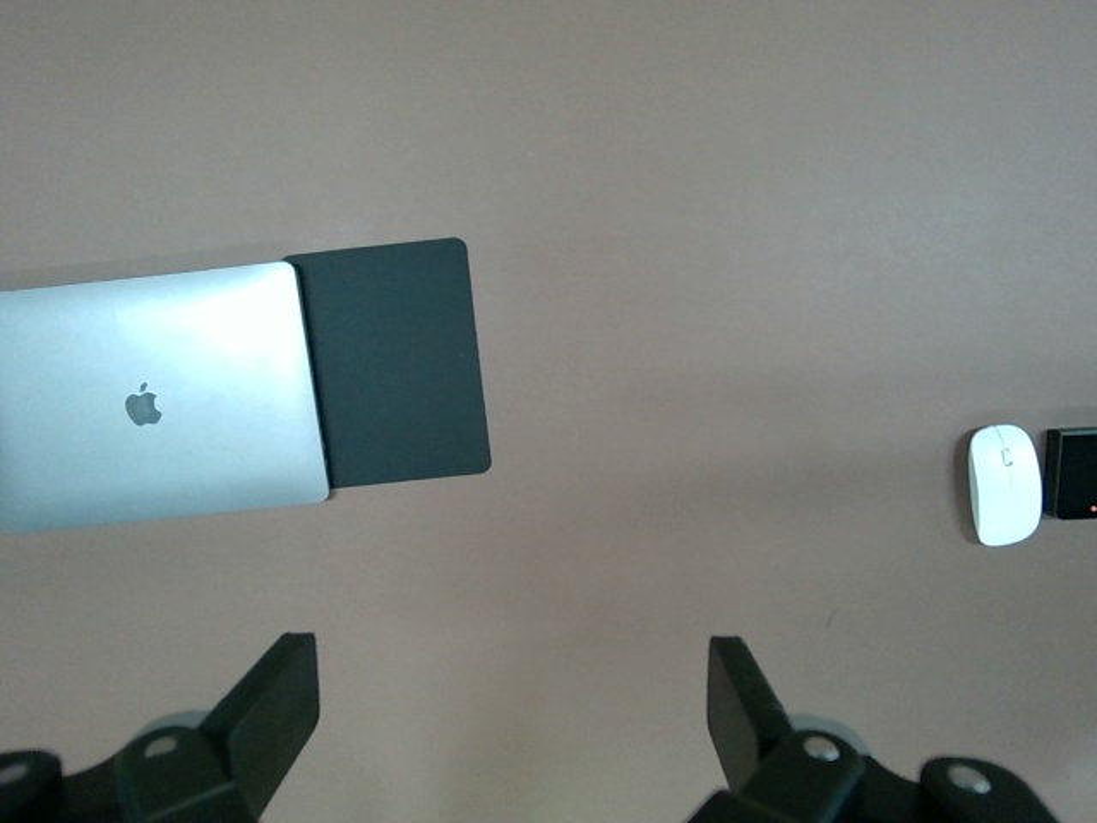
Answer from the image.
Query: Check the length of the white mouse. Measure in m.
Result: 0.111 m
Query: To grasp the white mouse, what opening width is needed (m)?
Result: 0.064 m
Query: From the camera, how far is the white mouse (m)?
Result: 0.587 m
Query: Tell me the distance between the laptop near (158, 398) and the white mouse near (1003, 467). Measure in m.
Result: 0.747 m
